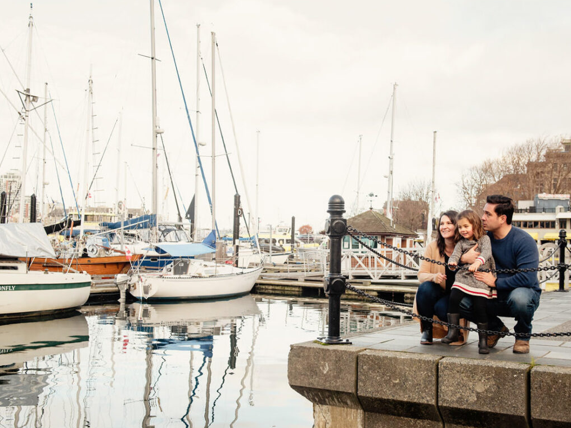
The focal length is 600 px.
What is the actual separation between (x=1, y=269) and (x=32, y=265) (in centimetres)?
1004

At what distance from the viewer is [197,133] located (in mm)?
37652

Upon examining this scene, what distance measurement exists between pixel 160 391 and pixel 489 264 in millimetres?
7207

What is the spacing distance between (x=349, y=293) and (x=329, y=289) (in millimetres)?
23884

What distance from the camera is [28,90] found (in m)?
27.6

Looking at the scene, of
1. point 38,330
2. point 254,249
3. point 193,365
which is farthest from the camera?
point 254,249

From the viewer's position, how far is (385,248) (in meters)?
33.5

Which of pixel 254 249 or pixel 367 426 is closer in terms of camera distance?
pixel 367 426

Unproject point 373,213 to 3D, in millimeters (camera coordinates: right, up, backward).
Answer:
(5464, 35, -37229)

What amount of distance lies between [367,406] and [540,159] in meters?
79.0

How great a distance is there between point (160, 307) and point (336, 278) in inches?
821

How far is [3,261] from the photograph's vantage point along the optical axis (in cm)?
2102

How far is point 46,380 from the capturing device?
37.7 ft

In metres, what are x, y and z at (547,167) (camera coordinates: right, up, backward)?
(33.08, 5.84, -76.36)

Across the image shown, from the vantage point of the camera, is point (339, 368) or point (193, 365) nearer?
point (339, 368)

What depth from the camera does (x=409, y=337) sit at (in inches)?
244

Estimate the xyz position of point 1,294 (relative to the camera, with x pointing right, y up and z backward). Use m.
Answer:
(-9.31, -2.66, -19.60)

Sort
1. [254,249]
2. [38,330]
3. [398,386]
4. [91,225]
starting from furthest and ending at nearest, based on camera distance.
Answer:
1. [91,225]
2. [254,249]
3. [38,330]
4. [398,386]

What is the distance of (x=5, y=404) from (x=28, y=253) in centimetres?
1304

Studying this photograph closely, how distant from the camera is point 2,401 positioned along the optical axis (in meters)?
9.90

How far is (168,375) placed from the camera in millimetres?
11932

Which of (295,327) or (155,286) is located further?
(155,286)

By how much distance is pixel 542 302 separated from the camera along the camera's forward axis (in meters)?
12.1
